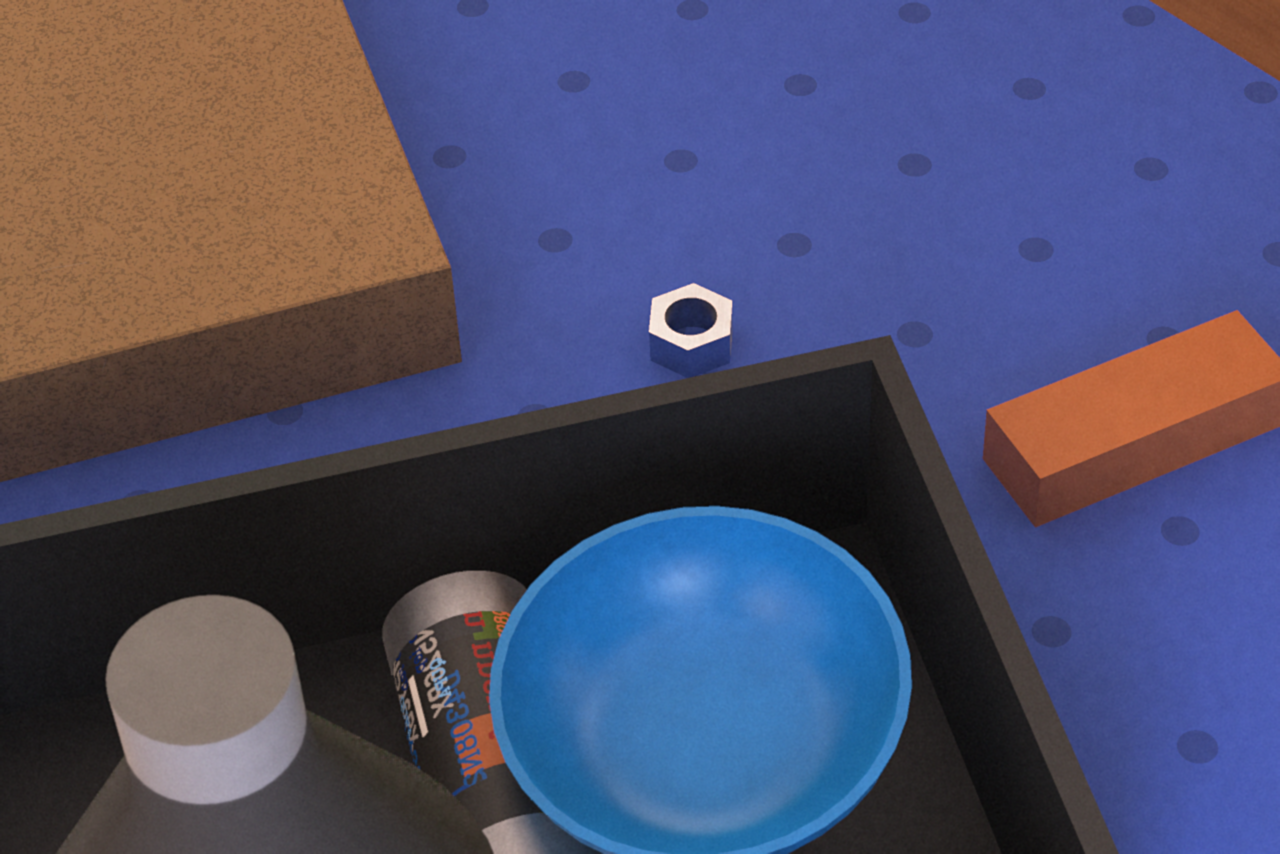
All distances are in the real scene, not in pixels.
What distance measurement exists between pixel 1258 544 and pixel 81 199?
1.259 ft

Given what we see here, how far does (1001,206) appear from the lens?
97.2 cm

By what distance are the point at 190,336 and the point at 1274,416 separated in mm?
335

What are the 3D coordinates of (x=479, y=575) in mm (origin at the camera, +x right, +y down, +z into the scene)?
(-45, 42, 814)

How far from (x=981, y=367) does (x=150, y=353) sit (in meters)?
0.26

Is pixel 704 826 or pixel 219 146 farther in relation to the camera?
pixel 219 146

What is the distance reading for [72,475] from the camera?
90.6 cm

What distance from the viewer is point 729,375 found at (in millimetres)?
822

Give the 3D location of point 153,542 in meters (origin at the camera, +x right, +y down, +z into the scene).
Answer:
(-0.135, 0.032, 0.804)

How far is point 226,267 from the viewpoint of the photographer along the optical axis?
2.959ft

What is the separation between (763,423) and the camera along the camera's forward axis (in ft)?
2.73

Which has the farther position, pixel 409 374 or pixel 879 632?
pixel 409 374

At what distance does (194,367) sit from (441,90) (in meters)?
0.17

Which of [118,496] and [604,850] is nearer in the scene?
[604,850]

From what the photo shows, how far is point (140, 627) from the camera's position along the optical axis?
46.8 cm

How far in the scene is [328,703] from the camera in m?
0.84

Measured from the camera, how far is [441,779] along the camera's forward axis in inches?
30.54
